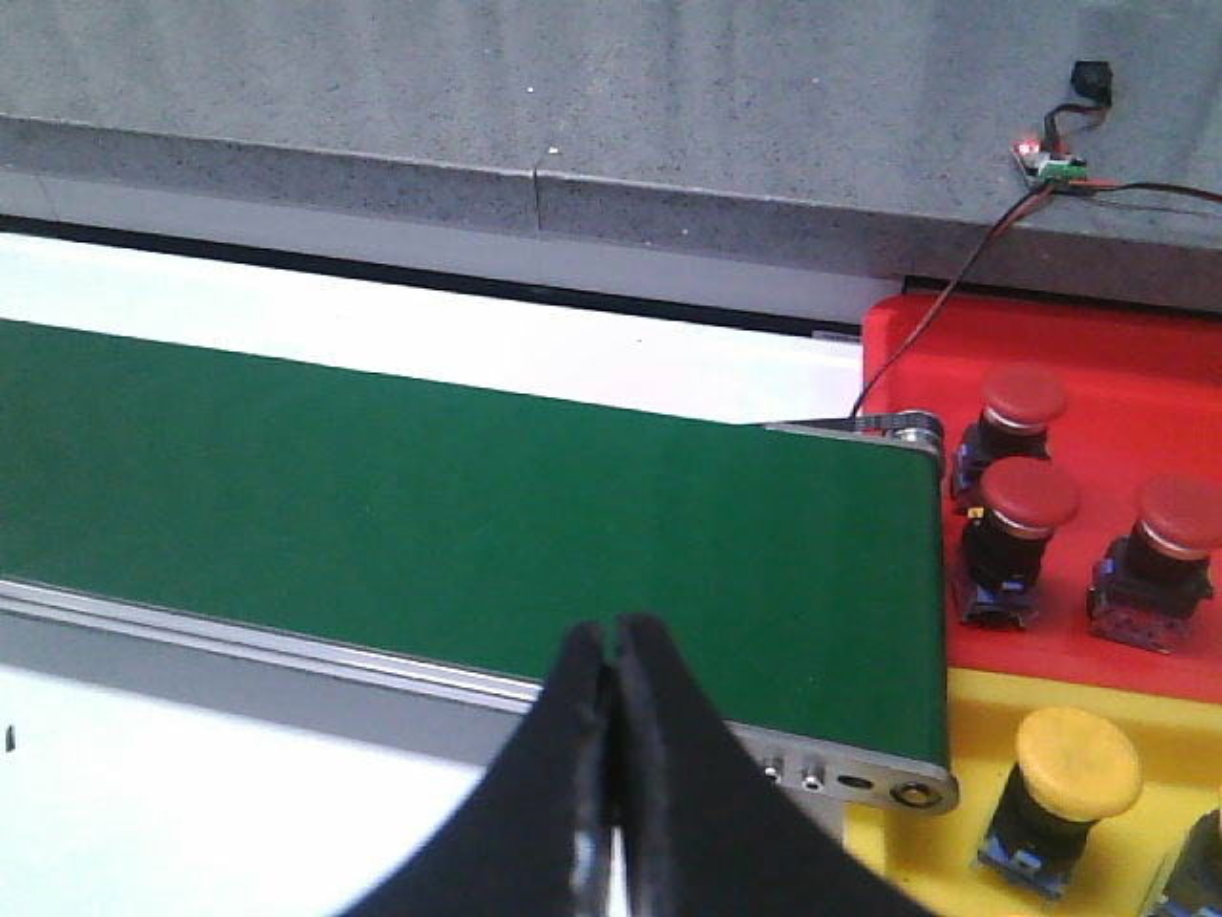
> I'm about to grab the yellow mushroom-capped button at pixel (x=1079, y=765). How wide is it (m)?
Roughly 0.04 metres.
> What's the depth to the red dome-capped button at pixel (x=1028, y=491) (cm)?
Roughly 38 centimetres.
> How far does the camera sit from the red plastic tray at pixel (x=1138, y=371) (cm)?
Roughly 54 centimetres.
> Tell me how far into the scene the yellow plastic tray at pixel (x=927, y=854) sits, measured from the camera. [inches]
Roughly 14 inches.
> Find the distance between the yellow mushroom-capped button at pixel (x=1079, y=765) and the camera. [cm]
Roughly 30 centimetres.
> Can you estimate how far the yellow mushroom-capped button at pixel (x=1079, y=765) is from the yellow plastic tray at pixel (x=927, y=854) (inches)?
Roughly 3 inches.
